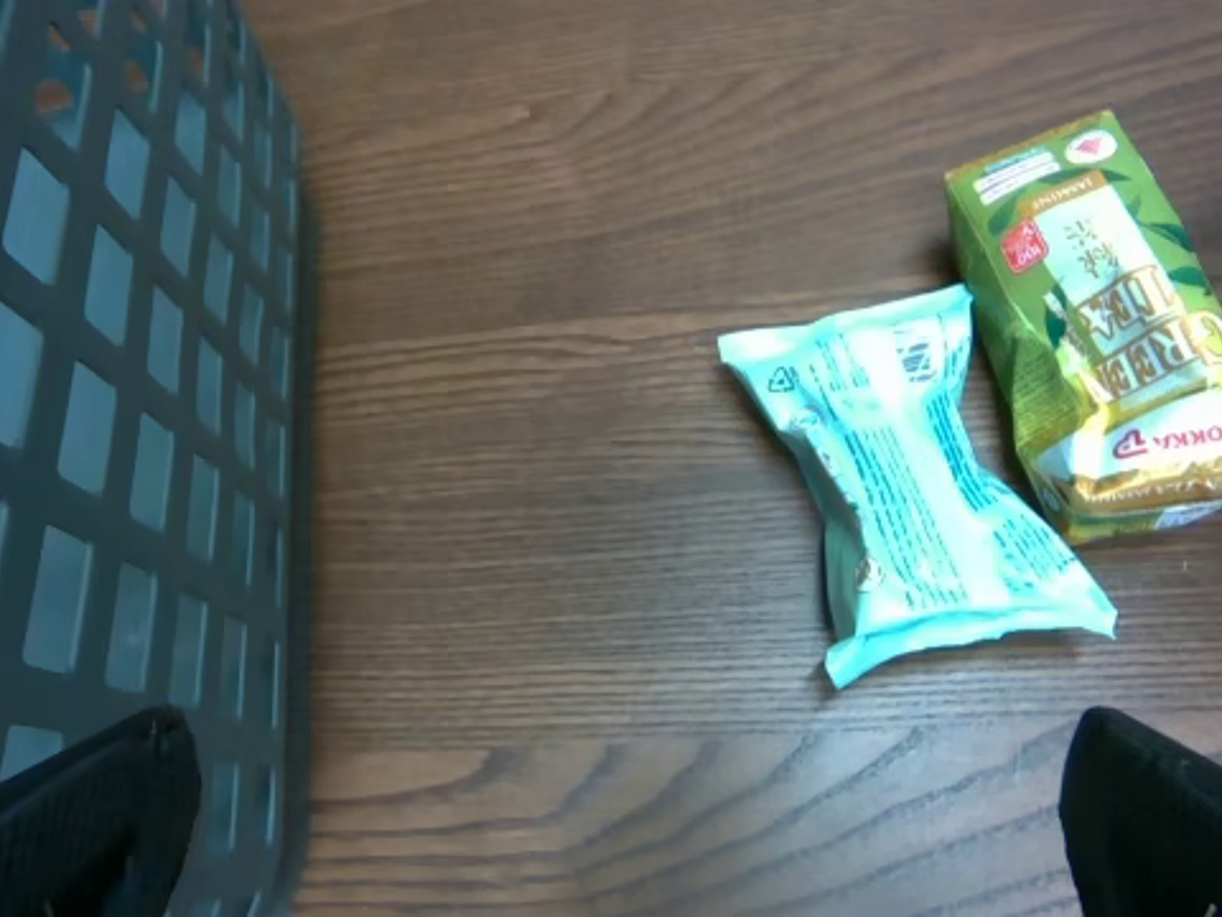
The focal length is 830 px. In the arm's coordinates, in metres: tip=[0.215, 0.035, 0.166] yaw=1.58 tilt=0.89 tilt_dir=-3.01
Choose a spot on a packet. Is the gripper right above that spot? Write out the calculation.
Packet: at (953, 571)
Going straight down, the gripper lands at: (692, 804)
Error right in the image ≈ 0.079 m
Error up in the image ≈ 0.060 m
Image right, in the arm's axes = (cos(yaw), sin(yaw)) = (cos(1.58), sin(1.58)) = (-0.009, 1.000)
Image up, in the arm's axes = (-sin(yaw), cos(yaw)) = (-1.000, -0.009)
Move = error right · image right + error up · image up = 0.079 · (-0.009, 1.000) + 0.060 · (-1.000, -0.009) = (-0.061, 0.078) m
Goal = tip + move = (0.215, 0.035) + (-0.061, 0.078) = (0.154, 0.113) m
Length of the move = √((-0.061)² + 0.078²) = 0.099 m
Lined up (within 0.02 m)? 0.099 ≥ 0.02, so no
